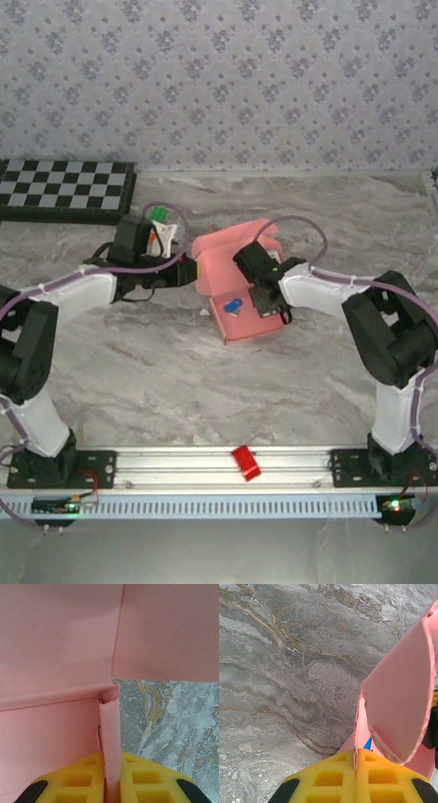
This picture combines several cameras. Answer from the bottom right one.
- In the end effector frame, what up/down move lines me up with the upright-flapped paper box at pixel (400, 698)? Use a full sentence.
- In the wrist view, the vertical jog that puts the tool tip in line with the upright-flapped paper box at pixel (400, 698) is 4 centimeters up.
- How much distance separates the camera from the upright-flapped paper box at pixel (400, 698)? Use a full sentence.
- Along the camera's viewing axis, the upright-flapped paper box at pixel (400, 698) is 6 centimeters out.
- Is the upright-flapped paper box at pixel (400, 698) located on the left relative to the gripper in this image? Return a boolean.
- False
